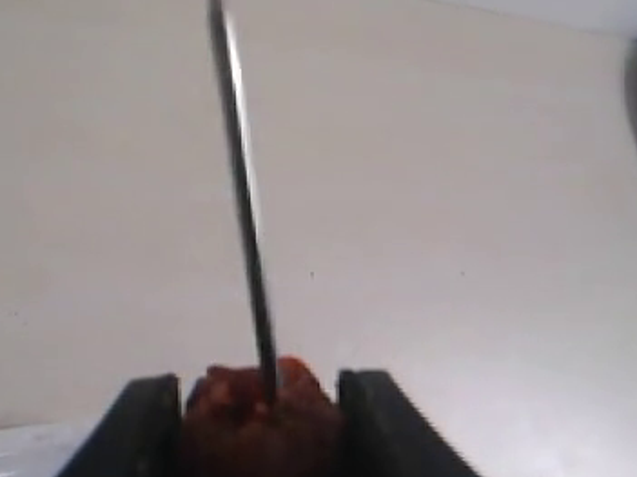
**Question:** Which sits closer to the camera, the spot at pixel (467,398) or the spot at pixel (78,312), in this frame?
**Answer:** The spot at pixel (78,312), by the look of it.

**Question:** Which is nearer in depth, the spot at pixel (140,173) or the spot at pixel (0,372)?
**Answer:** the spot at pixel (0,372)

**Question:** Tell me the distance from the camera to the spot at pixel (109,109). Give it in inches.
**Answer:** Approximately 14.1 inches.

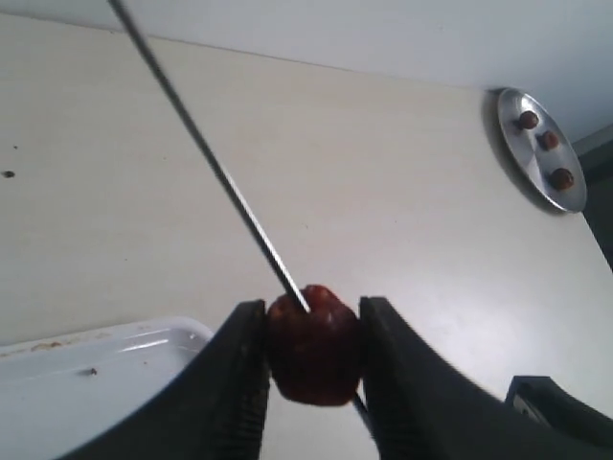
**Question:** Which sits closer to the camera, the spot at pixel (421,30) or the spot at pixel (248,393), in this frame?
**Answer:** The spot at pixel (248,393), by the look of it.

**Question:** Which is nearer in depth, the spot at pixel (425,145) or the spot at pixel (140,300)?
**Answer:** the spot at pixel (140,300)

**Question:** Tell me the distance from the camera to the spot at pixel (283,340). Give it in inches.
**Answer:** Approximately 4.4 inches.

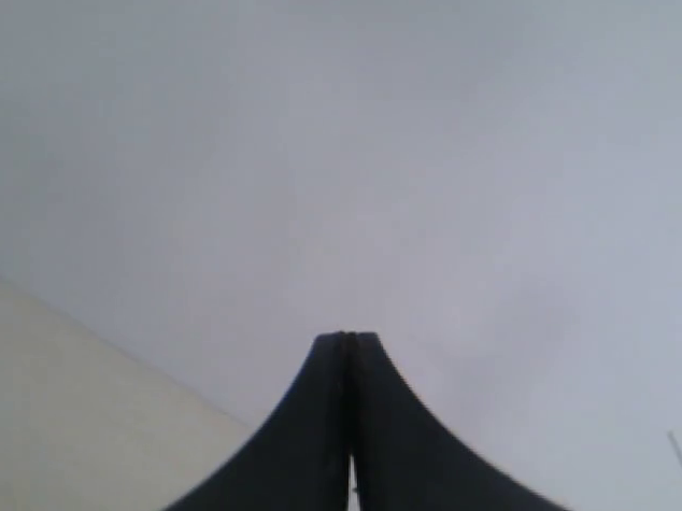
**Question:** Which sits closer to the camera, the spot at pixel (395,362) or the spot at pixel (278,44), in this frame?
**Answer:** The spot at pixel (278,44), by the look of it.

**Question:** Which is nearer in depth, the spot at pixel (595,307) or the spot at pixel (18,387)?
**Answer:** the spot at pixel (18,387)

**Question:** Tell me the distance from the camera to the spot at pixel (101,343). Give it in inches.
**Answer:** Approximately 26.7 inches.

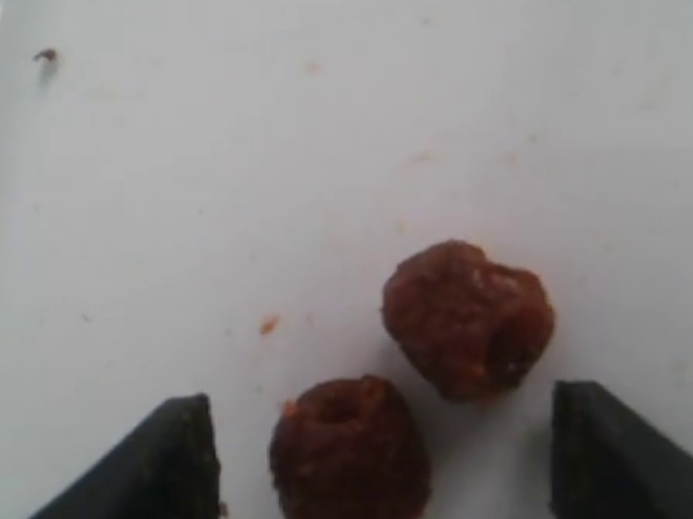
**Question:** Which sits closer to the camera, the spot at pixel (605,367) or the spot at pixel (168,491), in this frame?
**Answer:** The spot at pixel (168,491), by the look of it.

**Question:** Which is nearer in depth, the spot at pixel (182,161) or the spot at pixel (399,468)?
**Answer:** the spot at pixel (399,468)

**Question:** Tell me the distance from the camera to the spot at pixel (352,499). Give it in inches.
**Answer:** Approximately 4.6 inches.

